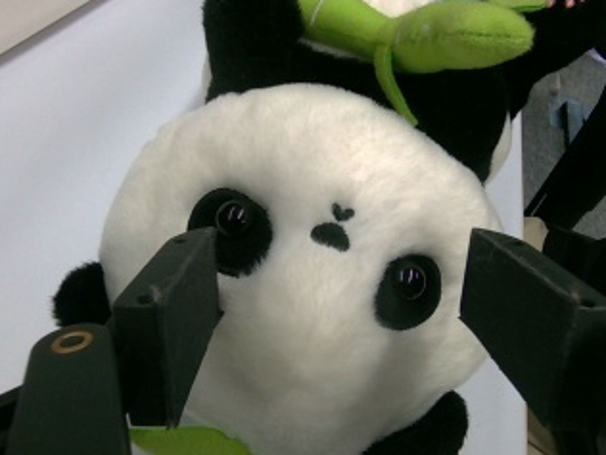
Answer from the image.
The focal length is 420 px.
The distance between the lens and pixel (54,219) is 21 cm.
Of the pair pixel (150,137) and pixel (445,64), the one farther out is pixel (150,137).
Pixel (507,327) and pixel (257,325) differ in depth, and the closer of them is pixel (507,327).
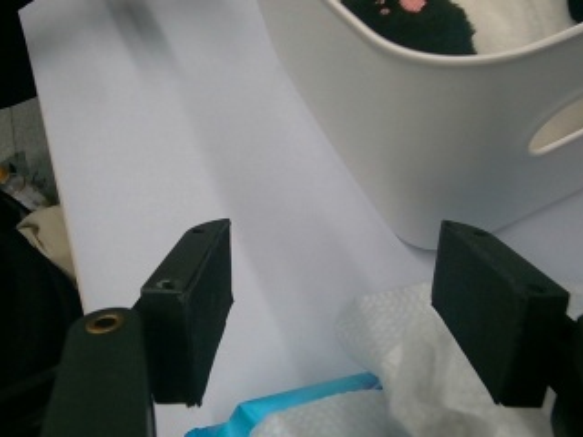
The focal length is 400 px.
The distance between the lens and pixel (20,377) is 33 cm.
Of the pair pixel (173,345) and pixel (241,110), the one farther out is pixel (241,110).
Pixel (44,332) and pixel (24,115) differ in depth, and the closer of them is pixel (44,332).
